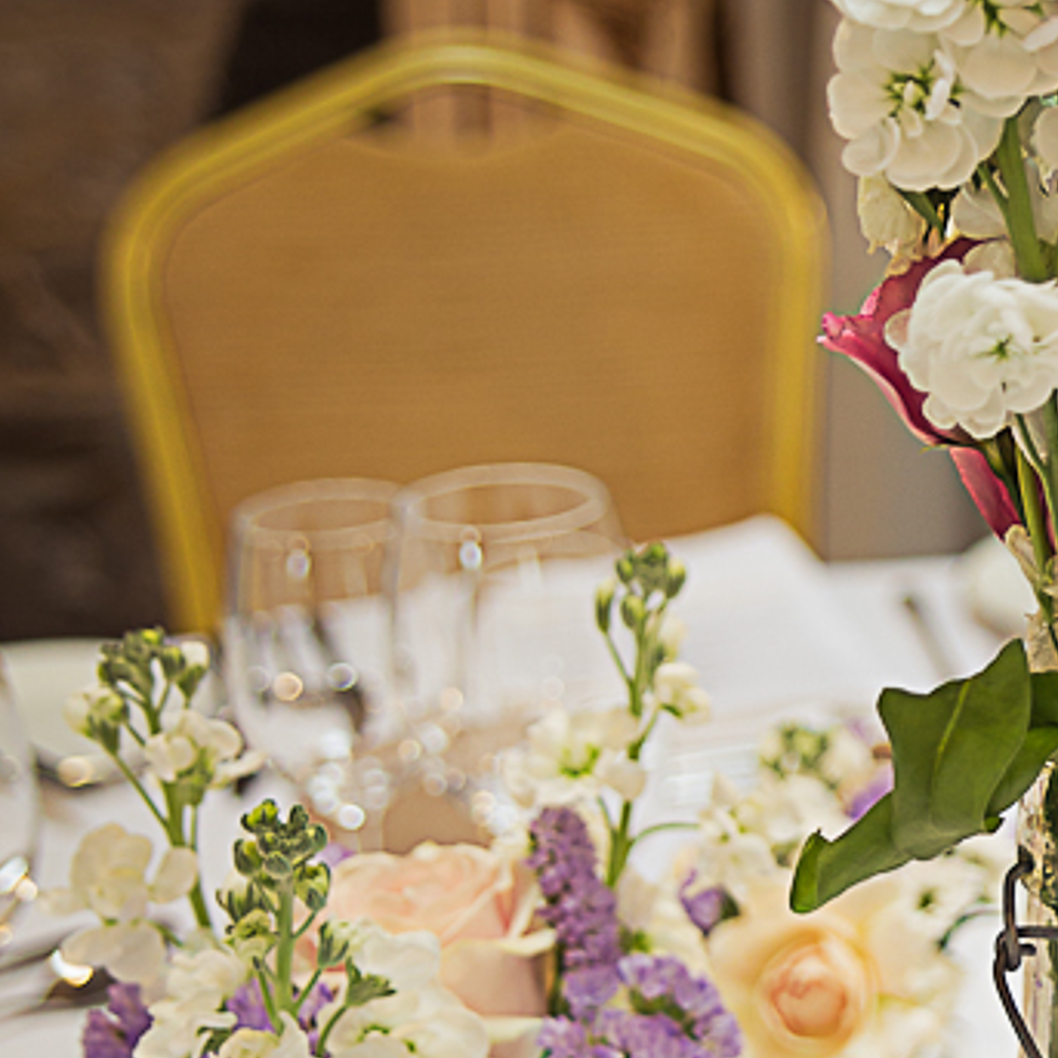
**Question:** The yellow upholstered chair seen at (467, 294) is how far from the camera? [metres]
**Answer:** Somewhere near 2.421 metres.

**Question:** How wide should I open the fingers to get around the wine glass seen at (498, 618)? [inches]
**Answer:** I'd say 3.1 inches.

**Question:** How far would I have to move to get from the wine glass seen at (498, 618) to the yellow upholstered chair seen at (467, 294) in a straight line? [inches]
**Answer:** Around 30.5 inches, point to point.

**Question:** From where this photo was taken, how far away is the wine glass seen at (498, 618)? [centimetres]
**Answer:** It's roughly 167.4 centimetres from the lens.

